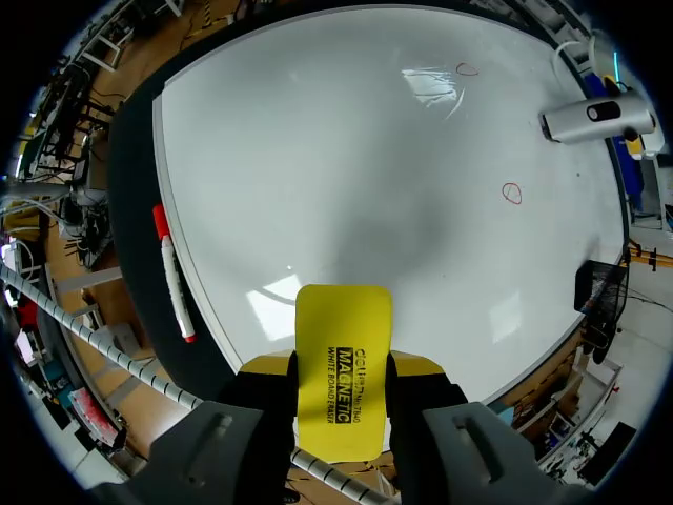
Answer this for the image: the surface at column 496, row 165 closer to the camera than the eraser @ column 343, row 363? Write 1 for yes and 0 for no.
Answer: 0
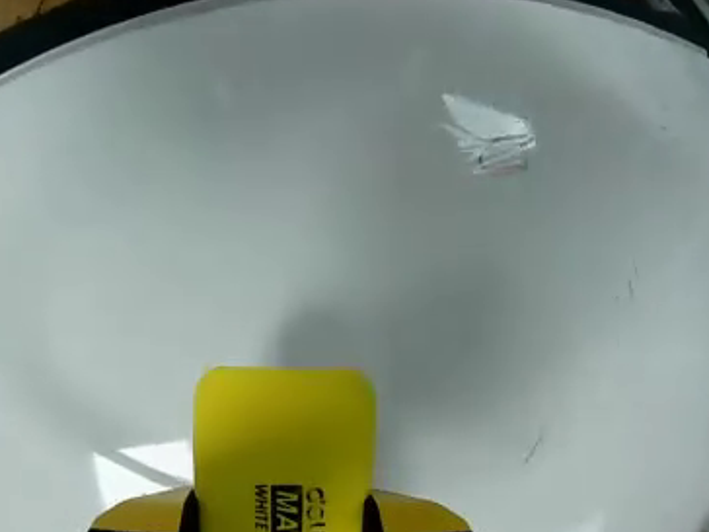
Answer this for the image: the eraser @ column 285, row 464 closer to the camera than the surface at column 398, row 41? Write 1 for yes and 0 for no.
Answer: 1
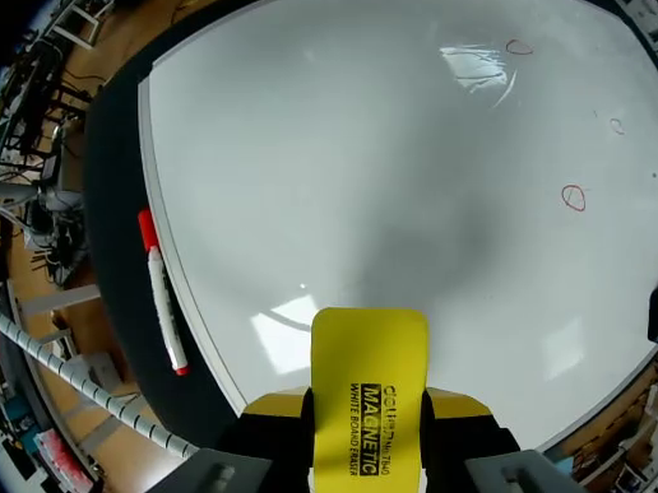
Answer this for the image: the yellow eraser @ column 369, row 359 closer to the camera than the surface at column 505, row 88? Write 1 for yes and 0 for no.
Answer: 1
